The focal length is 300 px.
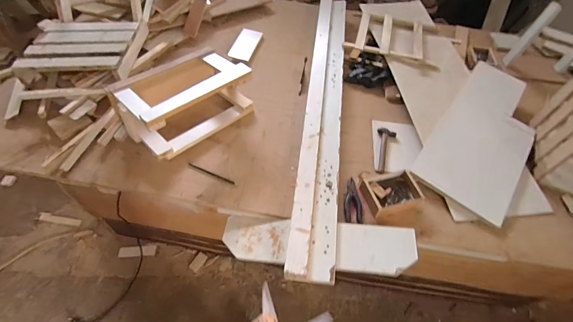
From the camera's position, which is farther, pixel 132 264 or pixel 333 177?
pixel 132 264

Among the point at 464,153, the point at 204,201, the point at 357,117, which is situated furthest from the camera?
the point at 357,117

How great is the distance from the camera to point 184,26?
121.4 cm

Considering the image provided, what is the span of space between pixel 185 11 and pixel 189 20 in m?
0.077

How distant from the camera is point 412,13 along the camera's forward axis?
1.357 m

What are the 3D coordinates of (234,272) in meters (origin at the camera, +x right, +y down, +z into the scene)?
(-0.250, 0.536, 1.436)

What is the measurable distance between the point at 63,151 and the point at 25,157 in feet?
0.371

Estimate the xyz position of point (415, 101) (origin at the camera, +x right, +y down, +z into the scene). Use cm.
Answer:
(46.2, -21.4, 106.7)

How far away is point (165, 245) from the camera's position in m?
1.455

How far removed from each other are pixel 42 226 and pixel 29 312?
401mm

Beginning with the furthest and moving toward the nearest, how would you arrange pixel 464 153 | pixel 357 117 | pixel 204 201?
pixel 357 117
pixel 464 153
pixel 204 201

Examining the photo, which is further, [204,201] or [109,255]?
[109,255]

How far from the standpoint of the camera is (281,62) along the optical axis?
123.3 cm

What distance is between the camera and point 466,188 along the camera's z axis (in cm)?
85.5

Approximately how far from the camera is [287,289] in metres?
1.382

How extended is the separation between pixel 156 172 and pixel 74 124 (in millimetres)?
294

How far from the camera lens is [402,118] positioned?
3.421 ft

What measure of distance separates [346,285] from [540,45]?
4.782ft

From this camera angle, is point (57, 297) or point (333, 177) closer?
point (333, 177)

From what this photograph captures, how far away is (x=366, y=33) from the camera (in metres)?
1.231

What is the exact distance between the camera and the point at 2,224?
5.201 feet

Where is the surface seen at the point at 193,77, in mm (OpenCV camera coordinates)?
(-301, -271, 964)

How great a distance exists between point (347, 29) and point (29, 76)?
1.218 metres
